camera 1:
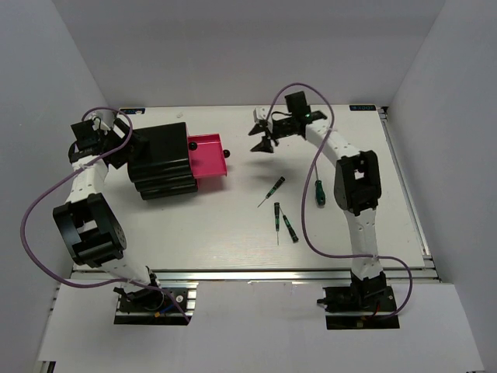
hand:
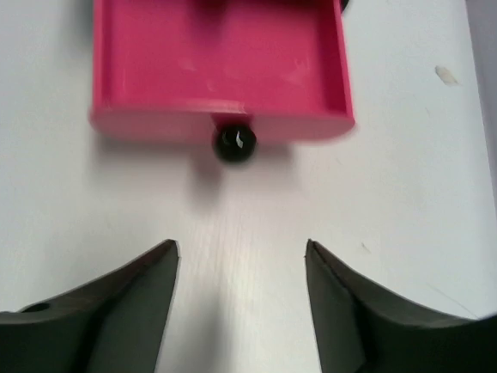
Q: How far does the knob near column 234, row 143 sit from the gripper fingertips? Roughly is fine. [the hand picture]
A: 10 cm
